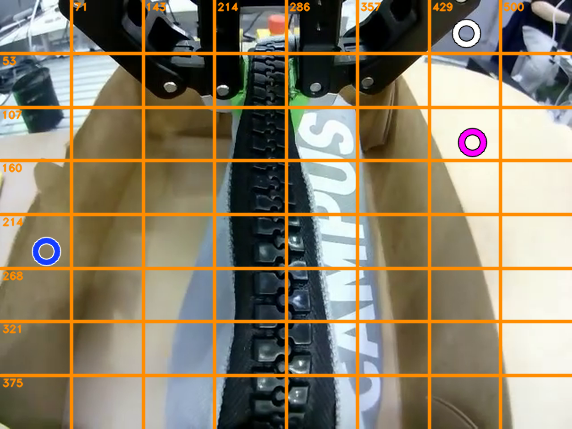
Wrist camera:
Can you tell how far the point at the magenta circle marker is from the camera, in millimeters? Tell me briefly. It's 148mm away.
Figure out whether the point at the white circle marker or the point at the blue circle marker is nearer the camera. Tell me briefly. Going with the point at the blue circle marker.
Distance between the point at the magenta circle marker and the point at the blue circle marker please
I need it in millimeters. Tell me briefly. My estimate is 215mm.
